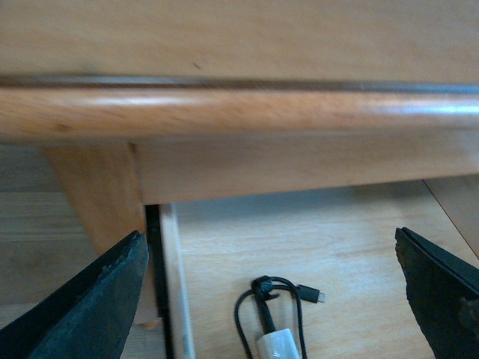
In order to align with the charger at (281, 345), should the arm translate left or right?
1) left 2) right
2) right
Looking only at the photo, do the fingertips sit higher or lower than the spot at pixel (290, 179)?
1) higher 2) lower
2) lower
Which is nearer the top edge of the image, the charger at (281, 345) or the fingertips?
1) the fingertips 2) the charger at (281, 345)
1) the fingertips
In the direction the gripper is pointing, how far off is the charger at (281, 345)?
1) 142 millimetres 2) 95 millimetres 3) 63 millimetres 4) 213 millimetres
3) 63 millimetres
